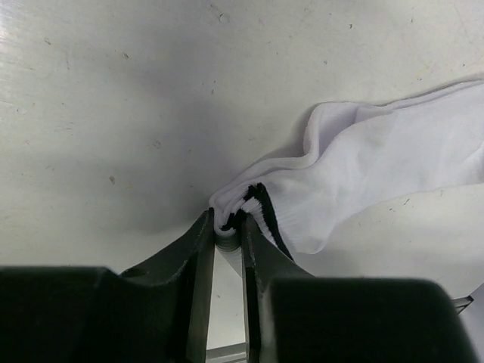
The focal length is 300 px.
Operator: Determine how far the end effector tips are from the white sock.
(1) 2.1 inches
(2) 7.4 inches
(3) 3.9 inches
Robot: 3
